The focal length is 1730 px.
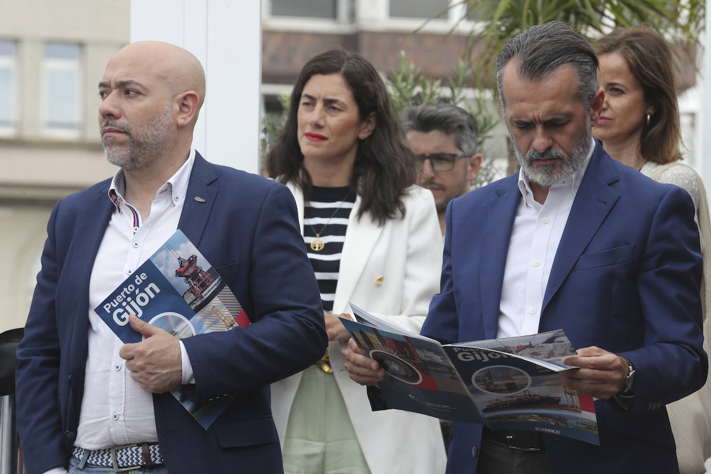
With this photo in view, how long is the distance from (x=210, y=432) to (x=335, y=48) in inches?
115

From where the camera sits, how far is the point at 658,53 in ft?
22.1

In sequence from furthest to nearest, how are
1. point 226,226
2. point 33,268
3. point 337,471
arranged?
point 33,268 > point 337,471 > point 226,226

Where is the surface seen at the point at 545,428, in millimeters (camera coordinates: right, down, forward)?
(470, 471, 4258)

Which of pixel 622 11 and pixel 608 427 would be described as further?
pixel 622 11

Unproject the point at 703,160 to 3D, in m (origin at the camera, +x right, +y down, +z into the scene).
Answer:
(1.70, -0.37, 8.42)

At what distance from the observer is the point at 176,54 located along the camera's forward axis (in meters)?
5.23

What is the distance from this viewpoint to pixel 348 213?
6.78 m

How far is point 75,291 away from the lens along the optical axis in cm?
486

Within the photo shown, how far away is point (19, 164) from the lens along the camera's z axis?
8140mm

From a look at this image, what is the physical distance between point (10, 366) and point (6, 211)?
7.94ft

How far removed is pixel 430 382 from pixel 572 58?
3.22 ft

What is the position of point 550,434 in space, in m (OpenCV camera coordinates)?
(0.50, 0.51, 4.43)

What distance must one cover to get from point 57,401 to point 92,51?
11.4 ft

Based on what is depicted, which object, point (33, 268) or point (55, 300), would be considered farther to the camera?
point (33, 268)

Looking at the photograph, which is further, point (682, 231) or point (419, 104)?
point (419, 104)

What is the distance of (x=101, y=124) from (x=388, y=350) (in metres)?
1.25

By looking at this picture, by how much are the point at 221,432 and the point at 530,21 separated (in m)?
7.19

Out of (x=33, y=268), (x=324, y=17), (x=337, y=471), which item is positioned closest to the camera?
(x=337, y=471)

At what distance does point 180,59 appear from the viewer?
525cm

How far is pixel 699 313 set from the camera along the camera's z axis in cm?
449

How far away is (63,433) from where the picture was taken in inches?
193

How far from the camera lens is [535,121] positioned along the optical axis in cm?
466
